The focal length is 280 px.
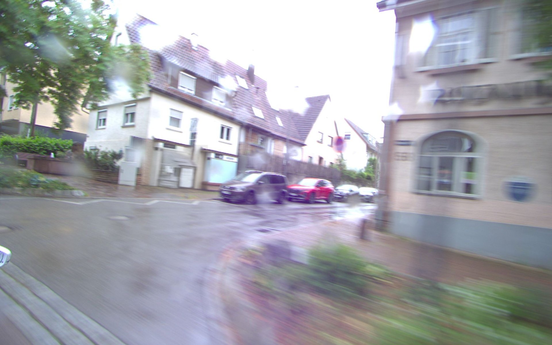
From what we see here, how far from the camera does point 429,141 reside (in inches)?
328

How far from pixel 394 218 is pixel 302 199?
9865mm

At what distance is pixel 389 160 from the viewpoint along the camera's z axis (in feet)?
28.2

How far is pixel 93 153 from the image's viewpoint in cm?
1699

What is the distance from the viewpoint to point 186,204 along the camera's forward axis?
37.7 ft

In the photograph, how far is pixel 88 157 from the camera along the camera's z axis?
56.7 ft

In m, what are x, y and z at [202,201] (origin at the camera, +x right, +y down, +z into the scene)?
(-3.41, 0.96, 12.94)

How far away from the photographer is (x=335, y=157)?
3775 cm

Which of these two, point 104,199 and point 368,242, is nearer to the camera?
point 368,242

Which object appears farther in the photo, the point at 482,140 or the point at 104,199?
the point at 104,199

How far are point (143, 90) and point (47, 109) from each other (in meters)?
22.3

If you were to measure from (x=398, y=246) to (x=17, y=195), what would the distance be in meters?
11.0

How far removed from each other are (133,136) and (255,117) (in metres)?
10.3

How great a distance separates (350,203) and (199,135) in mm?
12615

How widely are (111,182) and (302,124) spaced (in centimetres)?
2281

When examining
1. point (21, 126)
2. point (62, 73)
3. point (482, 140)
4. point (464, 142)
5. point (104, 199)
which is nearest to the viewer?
point (482, 140)

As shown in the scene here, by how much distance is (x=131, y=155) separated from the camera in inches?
688

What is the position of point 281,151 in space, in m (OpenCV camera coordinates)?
(0.36, -2.59, 26.35)

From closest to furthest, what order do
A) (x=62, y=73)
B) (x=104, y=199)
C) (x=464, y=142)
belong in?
(x=464, y=142) < (x=104, y=199) < (x=62, y=73)

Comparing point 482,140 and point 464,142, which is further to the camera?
point 464,142

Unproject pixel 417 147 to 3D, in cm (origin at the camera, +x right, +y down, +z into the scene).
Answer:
(408, -92, 824)

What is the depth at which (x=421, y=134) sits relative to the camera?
26.8 ft

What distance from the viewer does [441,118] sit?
8.52 ft
